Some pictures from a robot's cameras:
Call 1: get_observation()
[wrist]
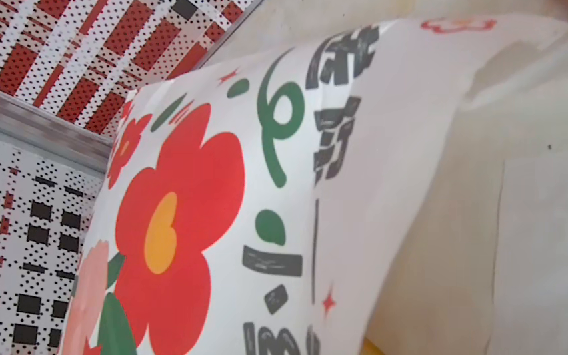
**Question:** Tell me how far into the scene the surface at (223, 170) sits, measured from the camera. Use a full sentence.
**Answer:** From where the picture was taken, the surface at (223, 170) is about 0.155 meters away.

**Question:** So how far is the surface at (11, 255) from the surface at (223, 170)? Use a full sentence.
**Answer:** The direct distance between the surface at (11, 255) and the surface at (223, 170) works out to 0.434 meters.

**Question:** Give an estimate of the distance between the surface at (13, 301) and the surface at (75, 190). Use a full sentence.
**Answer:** The actual distance between the surface at (13, 301) and the surface at (75, 190) is close to 0.161 meters.

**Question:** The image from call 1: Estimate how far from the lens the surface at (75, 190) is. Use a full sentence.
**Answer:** The distance from the camera to the surface at (75, 190) is 0.587 meters.

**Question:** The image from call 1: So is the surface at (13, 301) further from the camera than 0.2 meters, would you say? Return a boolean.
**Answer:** True

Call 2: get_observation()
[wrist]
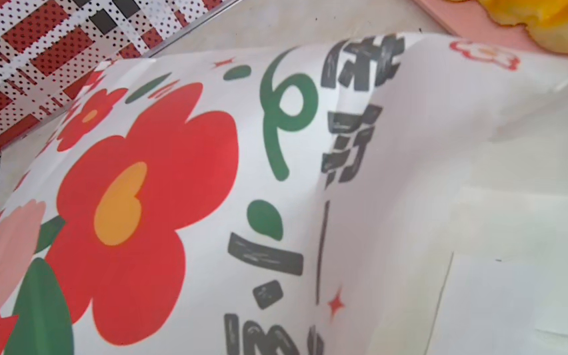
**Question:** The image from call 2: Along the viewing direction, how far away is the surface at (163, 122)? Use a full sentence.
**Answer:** From where the picture was taken, the surface at (163, 122) is about 0.173 meters away.

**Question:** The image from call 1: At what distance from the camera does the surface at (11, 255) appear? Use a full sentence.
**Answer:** The distance between the lens and the surface at (11, 255) is 0.487 meters.

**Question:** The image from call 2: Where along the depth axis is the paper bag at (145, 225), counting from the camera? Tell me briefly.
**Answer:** The paper bag at (145, 225) sits 0.151 meters from the camera.

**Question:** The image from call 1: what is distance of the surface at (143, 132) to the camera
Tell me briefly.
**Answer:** The surface at (143, 132) is at a depth of 0.208 meters.

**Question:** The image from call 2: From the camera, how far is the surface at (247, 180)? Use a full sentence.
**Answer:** The distance between the lens and the surface at (247, 180) is 0.141 meters.

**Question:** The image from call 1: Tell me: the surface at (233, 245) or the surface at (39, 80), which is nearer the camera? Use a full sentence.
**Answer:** Looking at the surface at (233, 245) and the surface at (39, 80), what sits nearer the lens is the surface at (233, 245).

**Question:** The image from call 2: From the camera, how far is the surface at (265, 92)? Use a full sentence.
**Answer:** The estimated depth of the surface at (265, 92) from the camera is 0.153 meters.

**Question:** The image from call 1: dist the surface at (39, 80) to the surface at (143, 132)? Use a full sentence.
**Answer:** The distance of the surface at (39, 80) from the surface at (143, 132) is about 0.405 meters.

